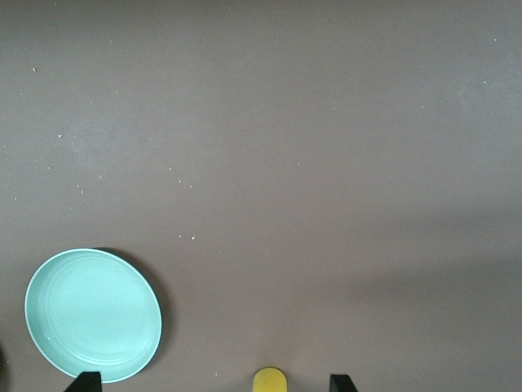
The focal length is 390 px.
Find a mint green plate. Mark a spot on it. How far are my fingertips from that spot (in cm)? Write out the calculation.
Where the fingertips would meet: pixel (220, 382), depth: about 16.4 cm
Mint green plate: pixel (93, 312), depth: about 55.6 cm
Ahead = object depth - fingertip depth = 55.6 - 16.4 = 39.2 cm
Right of the fingertips: about -20.9 cm
Down from the fingertips: about 4.3 cm
Total distance = sqrt(ahead^2 + right^2 + down^2) = sqrt(39.2^2 + (-20.9)^2 + 4.3^2) = 44.6 cm
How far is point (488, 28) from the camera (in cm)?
43.8
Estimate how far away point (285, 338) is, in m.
0.538
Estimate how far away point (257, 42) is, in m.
0.466
